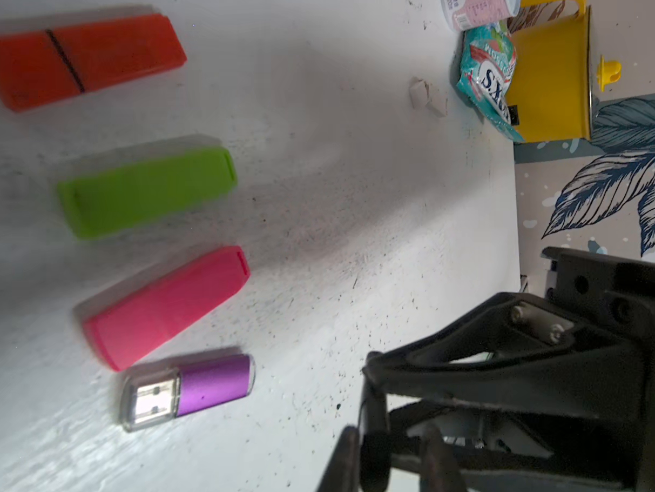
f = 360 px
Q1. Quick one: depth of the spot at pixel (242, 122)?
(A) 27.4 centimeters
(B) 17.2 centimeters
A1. (B)

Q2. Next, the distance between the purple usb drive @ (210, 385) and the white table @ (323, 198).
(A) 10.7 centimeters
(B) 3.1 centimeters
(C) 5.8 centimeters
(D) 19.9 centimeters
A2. (A)

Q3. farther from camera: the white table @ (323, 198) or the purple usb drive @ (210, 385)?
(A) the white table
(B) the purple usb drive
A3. (A)

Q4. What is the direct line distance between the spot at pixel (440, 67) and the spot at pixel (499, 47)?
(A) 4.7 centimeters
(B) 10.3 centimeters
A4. (B)

